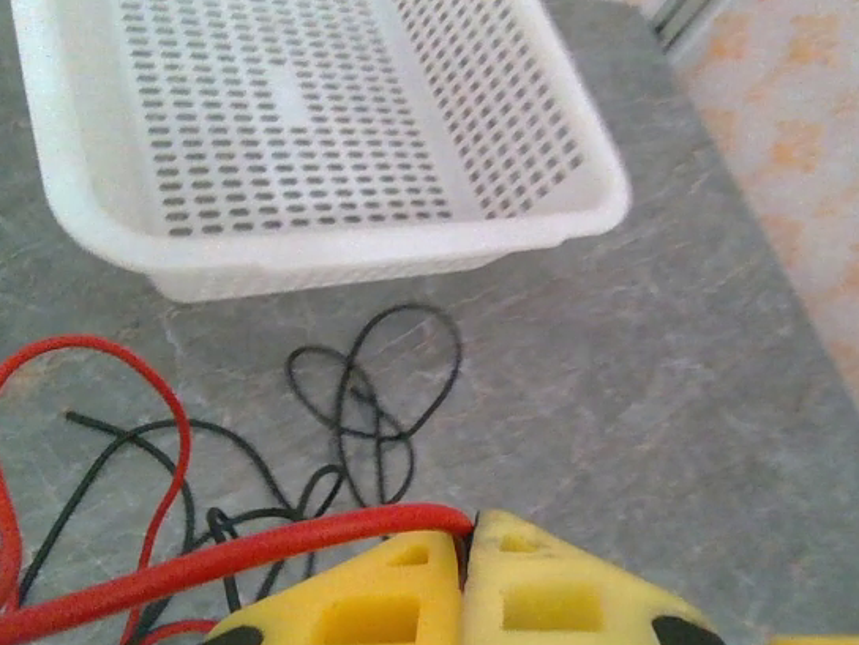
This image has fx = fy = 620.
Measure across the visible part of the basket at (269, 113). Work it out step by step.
Physical span: about 26.3 cm
Opposite edges: (32, 120), (597, 120)
Apparent span = 597 - 32 = 565 px
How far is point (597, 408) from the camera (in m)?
0.393
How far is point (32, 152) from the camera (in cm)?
31.3
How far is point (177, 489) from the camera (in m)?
0.272
